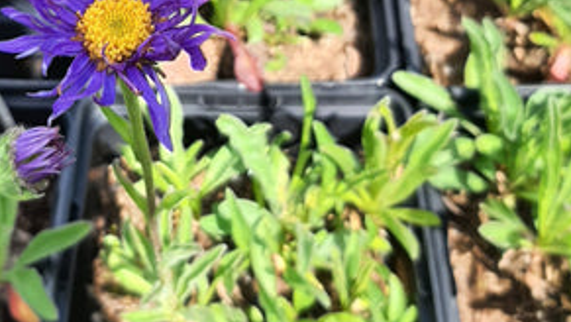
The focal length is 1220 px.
In terms of distance to the camera, between the aster seedling located at (287,254) and the purple flower in shade located at (112,22) the larger belongs to the aster seedling.
Seen from the camera, the green stem located at (146,165) lies at a depth of 24 centimetres.
Along the camera's viewing axis, the surface at (362,91) is 32 centimetres out.
Taking depth into account, the aster seedling located at (287,254) and the purple flower in shade located at (112,22) are 9 centimetres apart.
The estimated depth of the surface at (350,116) from the camera is 32 centimetres.
In the real scene, the green stem located at (146,165) and the surface at (483,258) are separated by 11 centimetres, point to point.
